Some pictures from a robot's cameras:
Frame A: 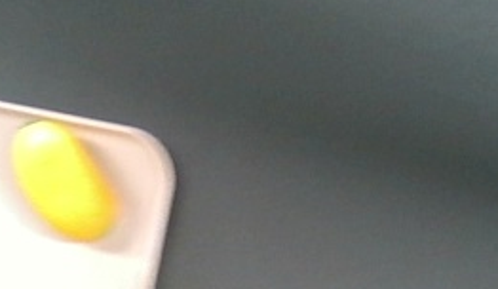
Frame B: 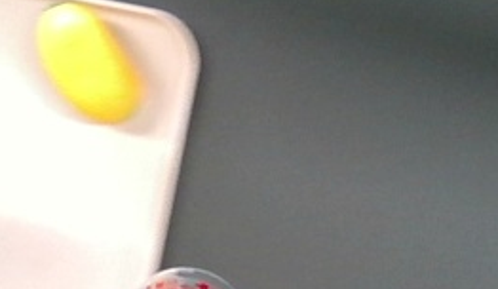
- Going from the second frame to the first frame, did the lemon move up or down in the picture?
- Down.
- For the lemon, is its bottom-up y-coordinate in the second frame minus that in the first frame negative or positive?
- Positive.
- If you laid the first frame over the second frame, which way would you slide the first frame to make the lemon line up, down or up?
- Up.
